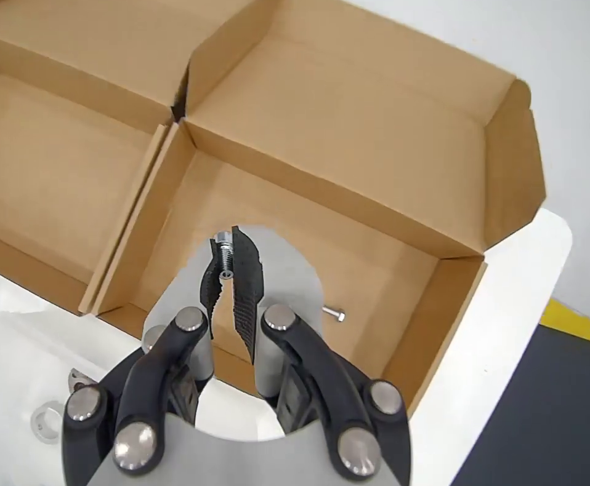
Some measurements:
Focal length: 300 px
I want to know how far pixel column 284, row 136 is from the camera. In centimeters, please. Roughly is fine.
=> 29 cm from the camera.
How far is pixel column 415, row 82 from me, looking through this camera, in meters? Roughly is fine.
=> The depth is 0.39 m.
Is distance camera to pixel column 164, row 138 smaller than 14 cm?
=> nope
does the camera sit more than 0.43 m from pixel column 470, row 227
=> nope
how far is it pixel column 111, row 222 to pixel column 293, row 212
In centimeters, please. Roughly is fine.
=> It comes to 22 cm.
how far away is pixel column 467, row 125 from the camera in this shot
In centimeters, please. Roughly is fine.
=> That's 39 cm.
